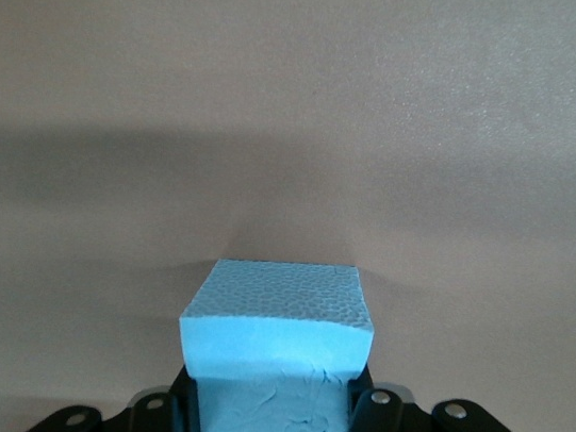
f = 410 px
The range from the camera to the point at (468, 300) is 0.178m.
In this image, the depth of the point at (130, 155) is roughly 0.173m.
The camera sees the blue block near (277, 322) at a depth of 0.118m.
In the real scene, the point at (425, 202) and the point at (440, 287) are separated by 0.039m, point to point.
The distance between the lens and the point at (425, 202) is 0.170m.
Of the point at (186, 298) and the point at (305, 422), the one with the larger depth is the point at (186, 298).
